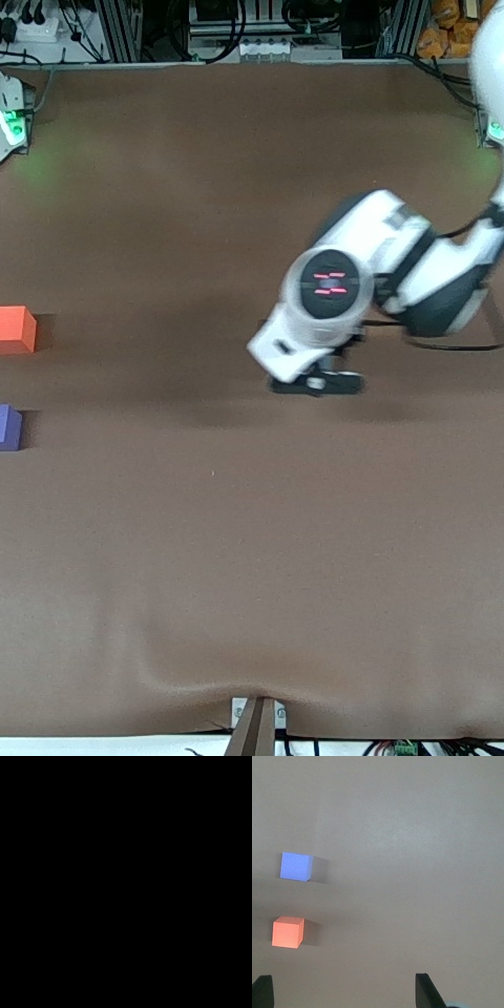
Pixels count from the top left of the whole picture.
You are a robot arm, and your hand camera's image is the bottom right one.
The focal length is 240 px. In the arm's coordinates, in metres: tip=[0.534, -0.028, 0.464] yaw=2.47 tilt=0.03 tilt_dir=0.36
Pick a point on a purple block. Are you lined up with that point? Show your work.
Purple block: pixel (296, 866)
Going straight down, the gripper lands at: (356, 888)
Offset right in the picture ≈ -0.137 m
Offset up in the picture ≈ 0.060 m
Picture right, in the arm's axes = (cos(yaw), sin(yaw)) = (cos(2.47), sin(2.47)) = (-0.783, 0.622)
Picture up, in the arm's axes = (-sin(yaw), cos(yaw)) = (-0.622, -0.783)
Move = offset right · picture right + offset up · picture up = -0.137 · (-0.783, 0.622) + 0.060 · (-0.622, -0.783) = (0.070, -0.132) m
Goal = tip + move = (0.534, -0.028) + (0.070, -0.132) = (0.604, -0.160) m
Distance to move = √(0.070² + (-0.132)²) = 0.149 m
Lined up (within 0.02 m)? 0.149 ≥ 0.02, so no
